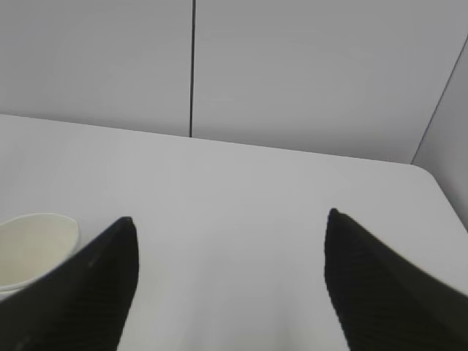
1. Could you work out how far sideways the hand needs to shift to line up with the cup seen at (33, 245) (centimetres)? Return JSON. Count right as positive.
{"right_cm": -17.0}
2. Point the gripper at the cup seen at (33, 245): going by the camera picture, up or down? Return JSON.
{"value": "down"}
